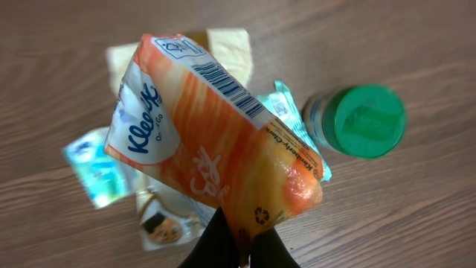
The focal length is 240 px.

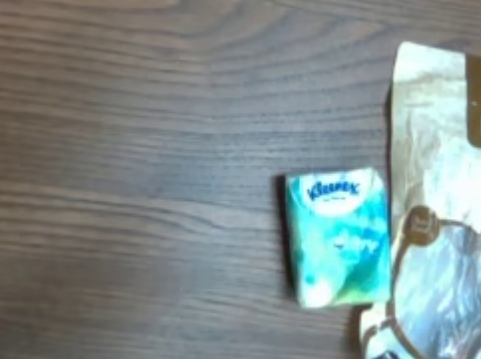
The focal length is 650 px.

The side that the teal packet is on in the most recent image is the right.
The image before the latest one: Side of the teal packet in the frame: left.
